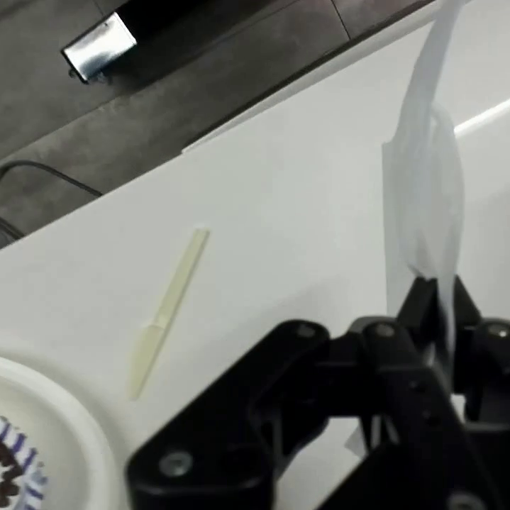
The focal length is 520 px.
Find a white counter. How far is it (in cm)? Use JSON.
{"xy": [294, 213], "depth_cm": 38.6}
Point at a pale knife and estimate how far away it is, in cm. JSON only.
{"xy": [172, 305], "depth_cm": 39.4}
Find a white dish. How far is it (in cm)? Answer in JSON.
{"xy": [79, 419], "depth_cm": 39.2}
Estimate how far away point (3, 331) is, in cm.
38.9
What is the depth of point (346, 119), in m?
0.375
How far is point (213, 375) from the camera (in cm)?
40.9
